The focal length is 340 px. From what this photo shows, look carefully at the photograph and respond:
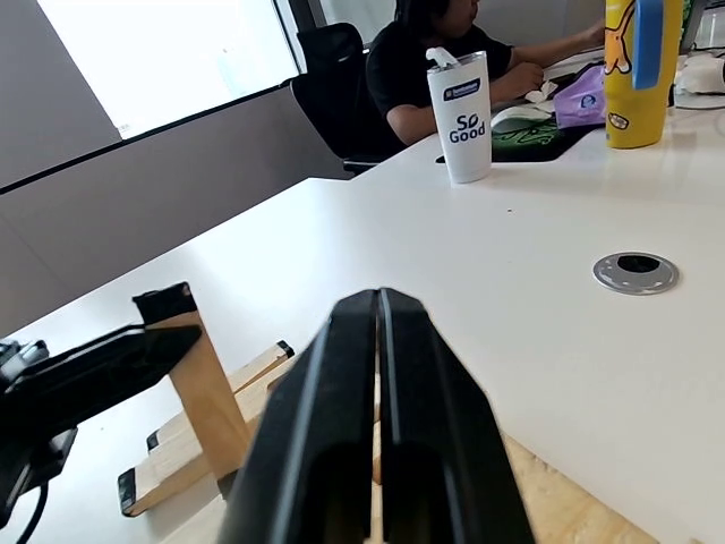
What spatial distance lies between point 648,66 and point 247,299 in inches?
21.85

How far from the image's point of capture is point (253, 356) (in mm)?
342

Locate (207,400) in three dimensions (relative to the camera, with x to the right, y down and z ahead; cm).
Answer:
(-8.9, 6.3, 19.1)

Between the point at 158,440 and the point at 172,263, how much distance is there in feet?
1.447

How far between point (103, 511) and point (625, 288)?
0.427 m

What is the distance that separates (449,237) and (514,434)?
268 millimetres

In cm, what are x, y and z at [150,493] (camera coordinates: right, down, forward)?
(-14.4, 13.5, 22.6)

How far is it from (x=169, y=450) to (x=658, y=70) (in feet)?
2.046

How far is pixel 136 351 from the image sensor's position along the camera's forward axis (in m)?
0.159

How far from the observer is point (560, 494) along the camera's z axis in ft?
0.509

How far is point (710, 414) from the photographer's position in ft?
0.600

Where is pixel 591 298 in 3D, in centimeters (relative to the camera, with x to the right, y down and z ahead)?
(17.9, 0.9, 27.6)

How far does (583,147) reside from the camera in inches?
21.13

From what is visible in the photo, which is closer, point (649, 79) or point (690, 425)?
point (690, 425)

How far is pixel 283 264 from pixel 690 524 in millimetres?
460

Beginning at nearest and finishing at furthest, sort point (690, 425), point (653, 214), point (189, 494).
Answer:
point (690, 425) < point (189, 494) < point (653, 214)

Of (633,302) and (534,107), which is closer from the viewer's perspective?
(633,302)

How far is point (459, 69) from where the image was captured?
47.2 centimetres

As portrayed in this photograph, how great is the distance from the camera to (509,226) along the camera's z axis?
0.407 m

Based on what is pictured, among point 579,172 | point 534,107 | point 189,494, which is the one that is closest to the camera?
point 189,494

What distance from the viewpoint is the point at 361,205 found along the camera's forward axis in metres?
0.607

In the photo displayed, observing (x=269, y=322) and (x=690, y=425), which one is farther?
(x=269, y=322)

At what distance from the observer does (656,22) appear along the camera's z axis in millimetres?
371
